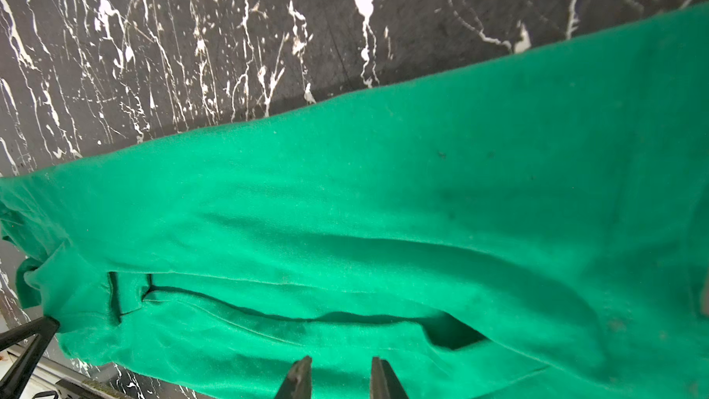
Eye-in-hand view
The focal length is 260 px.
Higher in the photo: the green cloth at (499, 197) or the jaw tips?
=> the green cloth at (499, 197)
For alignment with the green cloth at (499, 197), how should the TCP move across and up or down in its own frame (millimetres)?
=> right 73 millimeters and up 44 millimeters
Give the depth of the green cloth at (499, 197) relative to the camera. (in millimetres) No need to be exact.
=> ~122 millimeters
